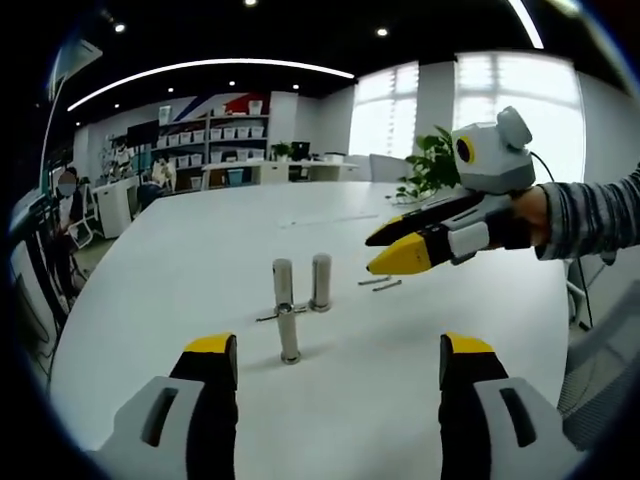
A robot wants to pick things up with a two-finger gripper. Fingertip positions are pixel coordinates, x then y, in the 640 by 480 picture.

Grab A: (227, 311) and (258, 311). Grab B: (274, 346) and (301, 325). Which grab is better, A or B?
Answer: B

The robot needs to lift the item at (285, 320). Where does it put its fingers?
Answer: [[272, 344], [300, 325]]

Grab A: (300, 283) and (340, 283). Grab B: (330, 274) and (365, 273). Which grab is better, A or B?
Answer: A

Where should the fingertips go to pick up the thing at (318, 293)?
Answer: [[304, 288], [337, 276]]

